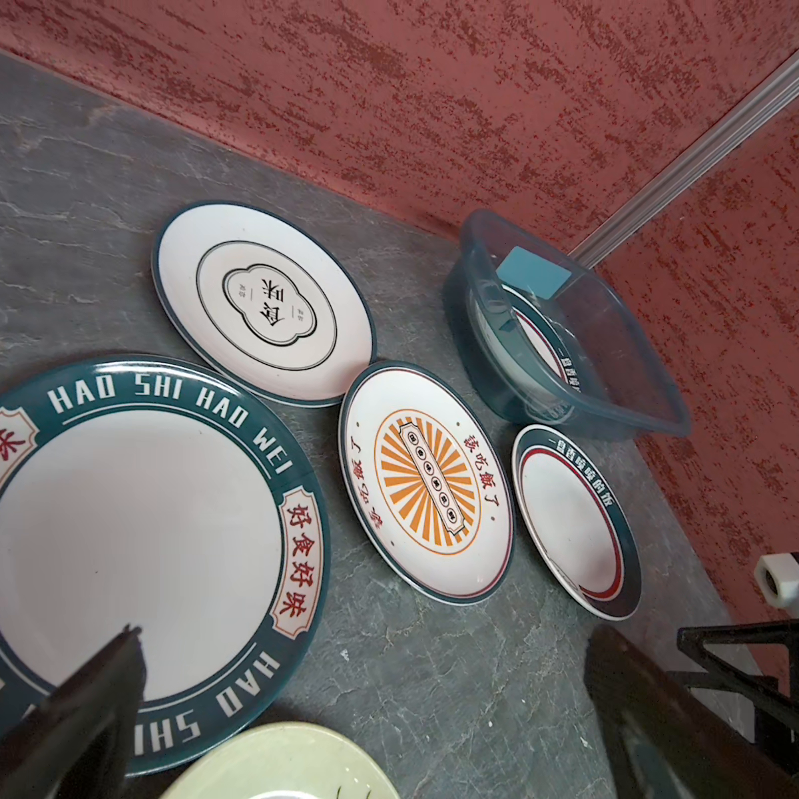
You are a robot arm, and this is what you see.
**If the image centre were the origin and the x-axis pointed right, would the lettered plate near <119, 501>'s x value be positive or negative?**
negative

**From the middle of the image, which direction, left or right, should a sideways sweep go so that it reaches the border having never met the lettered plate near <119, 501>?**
right

